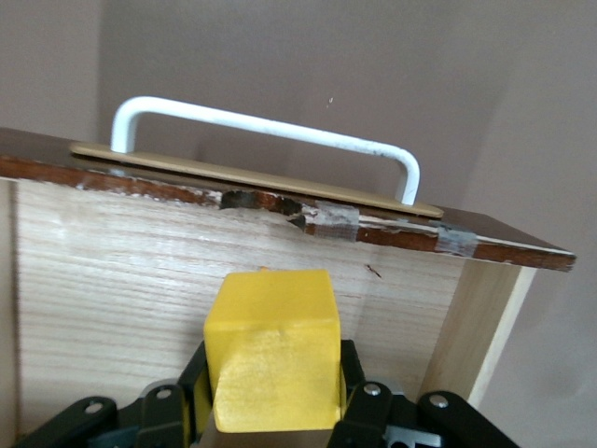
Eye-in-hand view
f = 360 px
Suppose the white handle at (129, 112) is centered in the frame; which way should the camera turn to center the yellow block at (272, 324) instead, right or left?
right
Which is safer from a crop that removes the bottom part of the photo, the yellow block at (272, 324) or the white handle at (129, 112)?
the white handle
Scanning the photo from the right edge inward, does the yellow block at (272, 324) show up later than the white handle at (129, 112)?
no
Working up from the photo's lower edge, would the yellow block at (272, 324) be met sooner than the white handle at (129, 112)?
yes
